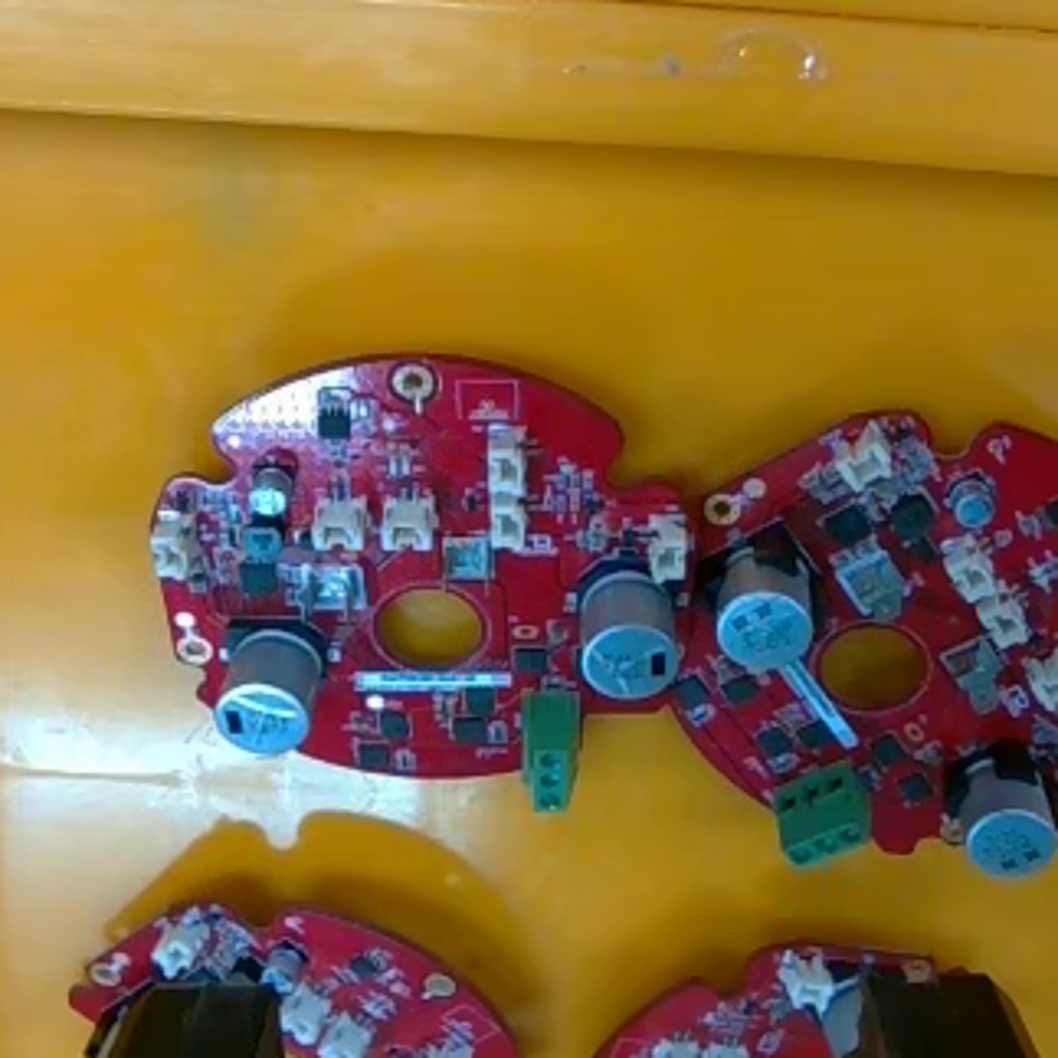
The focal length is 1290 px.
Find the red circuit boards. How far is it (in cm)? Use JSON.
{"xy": [417, 597], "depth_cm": 22.6}
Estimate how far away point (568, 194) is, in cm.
20.4
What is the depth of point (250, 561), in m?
0.216
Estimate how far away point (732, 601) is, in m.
0.211
